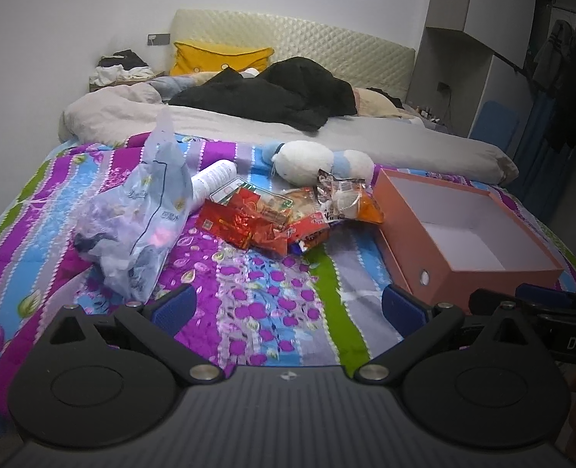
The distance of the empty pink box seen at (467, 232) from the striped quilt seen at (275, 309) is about 55.8 centimeters.
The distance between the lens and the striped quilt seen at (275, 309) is 37.0 centimeters.
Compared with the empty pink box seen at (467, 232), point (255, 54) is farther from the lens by 95.4 centimeters.
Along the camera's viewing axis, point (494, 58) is 140.5 centimeters out.
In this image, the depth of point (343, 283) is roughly 43.6 centimeters.
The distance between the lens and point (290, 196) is 58.2 centimeters.
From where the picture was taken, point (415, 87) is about 196.0 centimeters away.
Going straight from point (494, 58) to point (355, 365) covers 230.4 centimeters.
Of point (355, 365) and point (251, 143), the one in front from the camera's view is point (355, 365).
